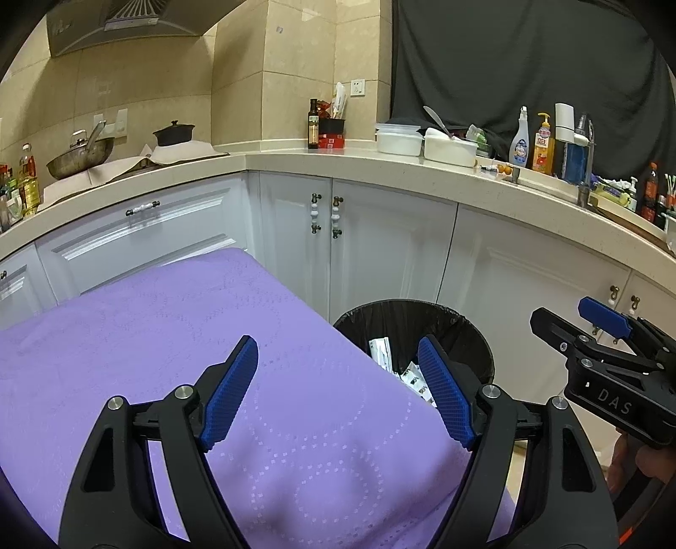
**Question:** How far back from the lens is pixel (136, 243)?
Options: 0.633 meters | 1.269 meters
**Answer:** 0.633 meters

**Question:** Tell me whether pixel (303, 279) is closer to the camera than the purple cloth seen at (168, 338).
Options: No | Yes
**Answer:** No

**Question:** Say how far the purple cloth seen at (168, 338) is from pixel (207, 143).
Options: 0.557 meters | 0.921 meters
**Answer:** 0.921 meters

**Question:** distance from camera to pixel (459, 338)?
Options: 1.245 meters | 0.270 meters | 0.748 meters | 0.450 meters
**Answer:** 0.450 meters

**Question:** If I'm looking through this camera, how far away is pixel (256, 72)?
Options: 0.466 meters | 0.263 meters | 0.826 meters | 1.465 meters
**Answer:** 0.826 meters

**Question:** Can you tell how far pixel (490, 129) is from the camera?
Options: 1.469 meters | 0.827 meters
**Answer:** 0.827 meters

